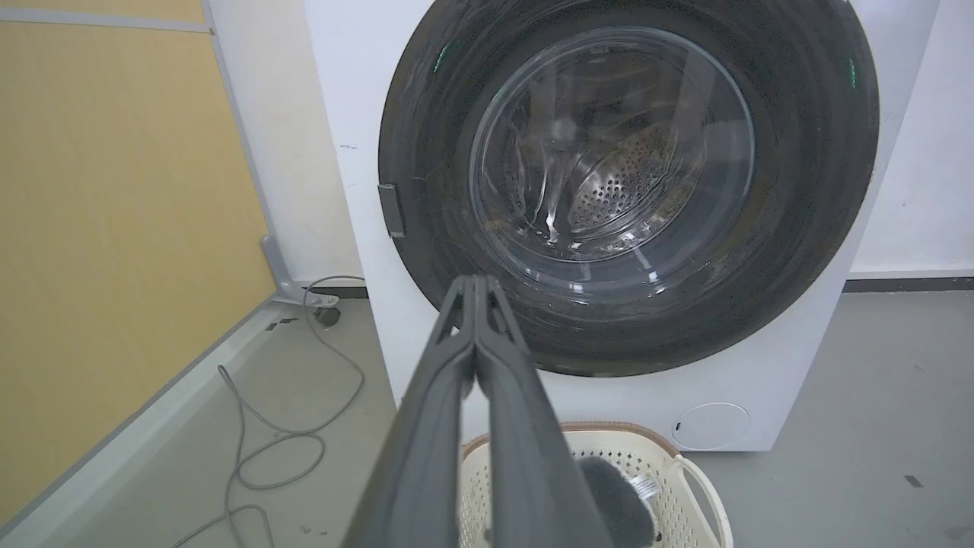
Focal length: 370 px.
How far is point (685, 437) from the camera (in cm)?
58.6
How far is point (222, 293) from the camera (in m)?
0.932
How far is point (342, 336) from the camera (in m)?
1.041
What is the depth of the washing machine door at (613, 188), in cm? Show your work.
True span: about 49.0 cm
Edges: (378, 188), (867, 188)
Apparent span = 867 - 378 = 489 px
Distance = focal length * true span / apparent span = 370 * 49.0 / 489 = 37.1 cm
